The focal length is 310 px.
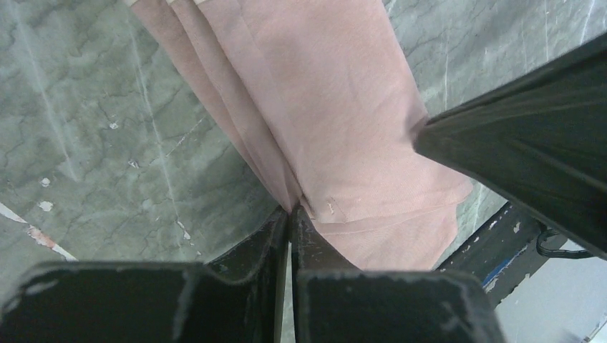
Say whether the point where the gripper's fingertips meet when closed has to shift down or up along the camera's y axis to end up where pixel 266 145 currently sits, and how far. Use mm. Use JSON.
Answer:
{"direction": "up", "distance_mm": 30}

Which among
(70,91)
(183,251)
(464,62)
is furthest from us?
(464,62)

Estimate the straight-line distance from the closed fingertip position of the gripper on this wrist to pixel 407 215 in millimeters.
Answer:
78

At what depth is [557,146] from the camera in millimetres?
100

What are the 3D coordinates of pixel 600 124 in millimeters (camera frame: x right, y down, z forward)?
(87, -14, 89)

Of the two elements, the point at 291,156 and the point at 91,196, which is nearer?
the point at 91,196

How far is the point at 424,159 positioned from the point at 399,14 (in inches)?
3.04

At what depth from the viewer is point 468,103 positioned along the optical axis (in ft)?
0.409

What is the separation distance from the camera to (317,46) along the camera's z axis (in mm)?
127

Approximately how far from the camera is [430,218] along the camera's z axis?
201mm

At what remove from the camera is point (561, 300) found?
16.19 inches

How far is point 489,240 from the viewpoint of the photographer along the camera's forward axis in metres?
0.261

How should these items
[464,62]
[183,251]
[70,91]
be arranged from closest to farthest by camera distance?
[70,91] → [183,251] → [464,62]

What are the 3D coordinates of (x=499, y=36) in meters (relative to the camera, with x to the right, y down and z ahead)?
(0.118, -0.082, 0.183)

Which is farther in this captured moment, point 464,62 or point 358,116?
point 464,62

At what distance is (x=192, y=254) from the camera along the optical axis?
138mm

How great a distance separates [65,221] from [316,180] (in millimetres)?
100

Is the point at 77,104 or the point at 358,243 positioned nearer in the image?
the point at 77,104

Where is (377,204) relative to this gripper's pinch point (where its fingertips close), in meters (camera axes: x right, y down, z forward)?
(0.047, 0.000, 0.020)

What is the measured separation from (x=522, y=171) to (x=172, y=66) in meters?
0.132

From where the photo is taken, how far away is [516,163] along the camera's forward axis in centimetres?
11.2

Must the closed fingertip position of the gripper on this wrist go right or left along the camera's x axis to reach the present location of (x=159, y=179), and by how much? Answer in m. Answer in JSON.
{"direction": "left", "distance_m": 0.050}

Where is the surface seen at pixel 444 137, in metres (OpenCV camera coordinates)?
(0.057, -0.014, 0.124)

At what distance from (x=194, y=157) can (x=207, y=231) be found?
35 millimetres

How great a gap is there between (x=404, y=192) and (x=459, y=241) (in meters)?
0.101

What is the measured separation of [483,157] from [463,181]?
3.45 inches

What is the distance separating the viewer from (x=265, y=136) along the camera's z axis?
0.433ft
